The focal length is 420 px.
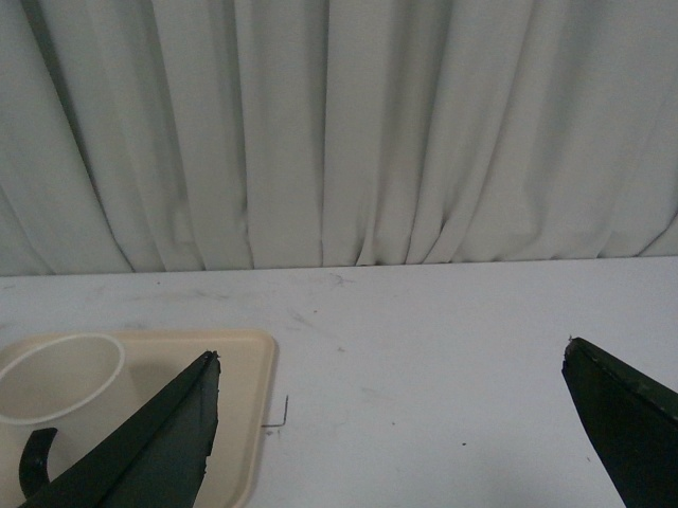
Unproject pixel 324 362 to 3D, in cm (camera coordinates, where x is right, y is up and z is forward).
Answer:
(-1.6, -11.1, 45.4)

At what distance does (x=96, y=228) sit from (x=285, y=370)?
329 millimetres

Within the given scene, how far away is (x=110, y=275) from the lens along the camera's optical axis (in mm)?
607

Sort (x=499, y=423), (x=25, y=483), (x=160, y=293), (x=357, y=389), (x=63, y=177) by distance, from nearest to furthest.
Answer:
(x=25, y=483) < (x=499, y=423) < (x=357, y=389) < (x=63, y=177) < (x=160, y=293)

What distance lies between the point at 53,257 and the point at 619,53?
74.6 cm

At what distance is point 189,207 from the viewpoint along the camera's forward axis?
0.542 m

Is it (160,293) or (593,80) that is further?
(160,293)

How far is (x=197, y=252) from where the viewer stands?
58.8 cm

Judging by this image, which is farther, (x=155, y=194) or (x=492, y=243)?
(x=492, y=243)

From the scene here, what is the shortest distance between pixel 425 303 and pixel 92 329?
41.0 cm

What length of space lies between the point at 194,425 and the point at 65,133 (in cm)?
52.1

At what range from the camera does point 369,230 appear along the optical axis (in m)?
0.562

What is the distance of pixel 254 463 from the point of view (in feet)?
1.146

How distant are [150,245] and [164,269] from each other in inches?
1.82

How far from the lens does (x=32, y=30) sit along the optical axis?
43.3 cm

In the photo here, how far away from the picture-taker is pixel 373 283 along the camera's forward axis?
0.583 meters

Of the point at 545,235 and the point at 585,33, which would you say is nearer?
the point at 585,33

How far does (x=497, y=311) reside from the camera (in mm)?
526

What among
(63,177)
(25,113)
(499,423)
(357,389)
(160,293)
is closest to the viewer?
(499,423)

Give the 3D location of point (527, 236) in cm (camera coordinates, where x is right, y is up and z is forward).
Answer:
(26.4, 3.2, 59.3)

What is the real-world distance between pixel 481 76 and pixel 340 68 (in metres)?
0.151

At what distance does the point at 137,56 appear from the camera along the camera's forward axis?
1.417ft

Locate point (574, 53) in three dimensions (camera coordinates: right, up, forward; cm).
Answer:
(25.7, 22.5, 45.7)
